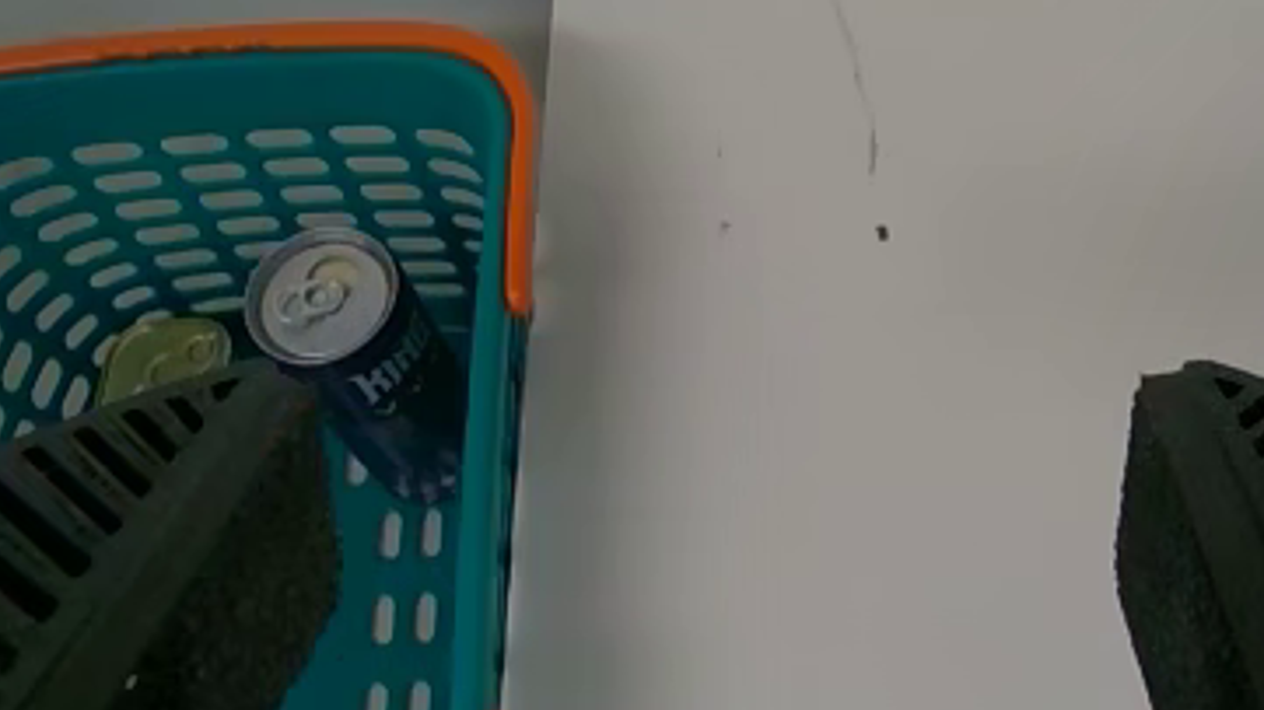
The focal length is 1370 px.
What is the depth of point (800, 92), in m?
0.53
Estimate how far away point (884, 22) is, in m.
0.54
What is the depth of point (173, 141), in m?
0.53
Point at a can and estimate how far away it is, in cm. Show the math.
Location: (169, 348)
Edges: (104, 369), (224, 331)
Span in pixels = √((224 - 104)² + (369 - 331)²) = 126 px
Actual span ≈ 5.3 cm
Distance from the camera = focal length × actual span / span in pixels = 1370 × 5.3 / 126 = 57.6 cm
